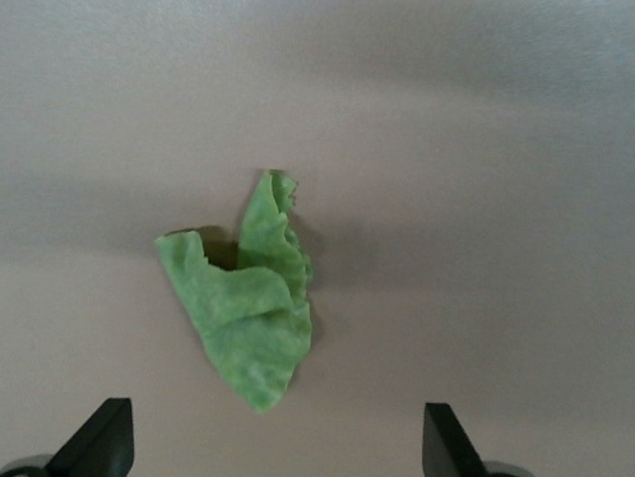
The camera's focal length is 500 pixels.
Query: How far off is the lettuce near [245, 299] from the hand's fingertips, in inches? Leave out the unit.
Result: 3.3
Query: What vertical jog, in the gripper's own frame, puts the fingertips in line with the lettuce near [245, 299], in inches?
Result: up: 1.1
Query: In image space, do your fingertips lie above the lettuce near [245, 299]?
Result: no
